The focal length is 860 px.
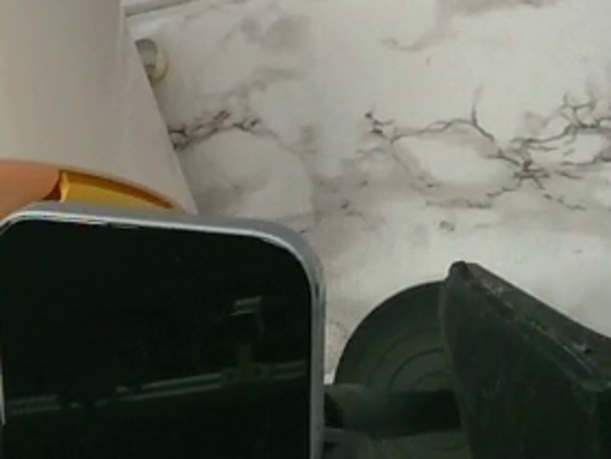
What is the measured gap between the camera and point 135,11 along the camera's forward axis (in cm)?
51.0

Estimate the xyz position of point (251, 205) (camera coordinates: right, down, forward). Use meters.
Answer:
(-0.030, -0.013, 0.454)

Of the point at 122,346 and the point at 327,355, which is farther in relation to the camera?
the point at 327,355

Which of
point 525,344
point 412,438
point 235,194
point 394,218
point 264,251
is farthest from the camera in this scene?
point 235,194

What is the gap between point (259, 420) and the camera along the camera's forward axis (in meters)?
0.17

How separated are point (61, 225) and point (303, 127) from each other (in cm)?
29.1

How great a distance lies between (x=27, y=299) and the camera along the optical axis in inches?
6.73

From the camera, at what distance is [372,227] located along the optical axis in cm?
42.3

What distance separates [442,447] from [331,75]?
0.19 meters

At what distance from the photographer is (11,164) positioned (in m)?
0.27

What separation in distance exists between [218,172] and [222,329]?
0.31 m

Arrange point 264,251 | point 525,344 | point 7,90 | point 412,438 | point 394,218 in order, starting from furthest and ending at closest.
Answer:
point 394,218, point 412,438, point 7,90, point 264,251, point 525,344

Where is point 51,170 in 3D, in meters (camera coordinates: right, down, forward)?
(-0.086, -0.020, 0.282)

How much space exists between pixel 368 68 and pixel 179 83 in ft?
0.38

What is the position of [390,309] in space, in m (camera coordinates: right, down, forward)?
(0.038, 0.036, 0.396)

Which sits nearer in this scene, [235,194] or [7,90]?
[7,90]

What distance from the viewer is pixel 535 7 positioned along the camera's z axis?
0.40m

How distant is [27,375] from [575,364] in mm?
118

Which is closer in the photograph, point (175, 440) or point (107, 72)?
point (175, 440)

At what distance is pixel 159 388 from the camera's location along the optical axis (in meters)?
0.17

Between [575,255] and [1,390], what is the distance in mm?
272

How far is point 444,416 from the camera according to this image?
371 mm

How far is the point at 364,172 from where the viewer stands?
429 mm
